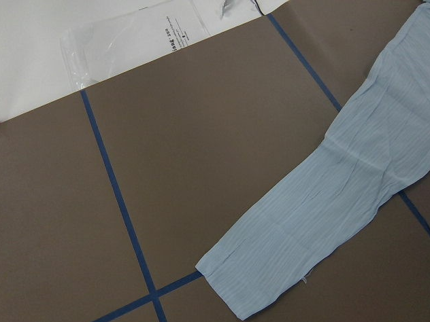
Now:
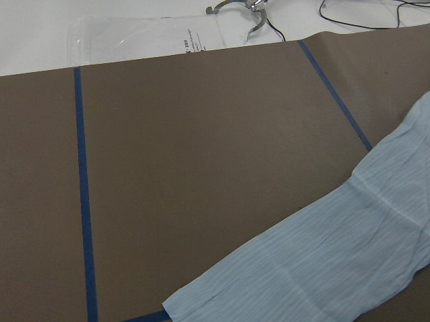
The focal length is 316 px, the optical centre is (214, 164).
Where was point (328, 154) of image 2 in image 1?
[303, 123]
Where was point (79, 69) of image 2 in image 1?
[84, 91]
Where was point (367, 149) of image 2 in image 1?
[337, 110]
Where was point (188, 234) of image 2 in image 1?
[203, 213]
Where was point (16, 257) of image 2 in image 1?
[86, 254]
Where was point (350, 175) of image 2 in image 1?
[323, 138]
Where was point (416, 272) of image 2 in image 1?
[379, 207]
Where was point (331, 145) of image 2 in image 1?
[305, 114]
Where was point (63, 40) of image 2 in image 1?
[60, 56]
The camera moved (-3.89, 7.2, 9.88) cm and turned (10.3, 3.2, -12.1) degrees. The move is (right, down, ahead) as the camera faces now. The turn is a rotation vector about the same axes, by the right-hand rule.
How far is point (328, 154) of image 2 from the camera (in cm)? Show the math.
In image 1: (303, 123)
Lens distortion: small
Corrected for the turn = (303, 123) rotated by (-10.3, -3.2, 12.1) degrees = (285, 197)
Disparity in x = 285 - 328 = -43 px
Pixels from centre = 285 - 214 = 71 px
Depth = (focal length · move right - pixels from centre · move ahead) / disparity = (316 · (-3.89) - 71 · 9.88) / (-43) = (-1229.24 - 701.48) / (-43) = -1930.72 / (-43) = 44.9 cm
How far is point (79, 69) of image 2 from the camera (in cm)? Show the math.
In image 1: (84, 91)
Lens distortion: small
Corrected for the turn = (84, 91) rotated by (-10.3, -3.2, 12.1) degrees = (80, 121)
Disparity in y = 121 - 69 = 52 px
Pixels from centre = 121 - 164 = -43 px
Depth = (focal length · move down - pixels from centre · move ahead) / disparity = (316 · 7.2 - (-43) · 9.88) / 52 = (2275.2 - (-424.84)) / 52 = 2700.04 / 52 = 51.9 cm
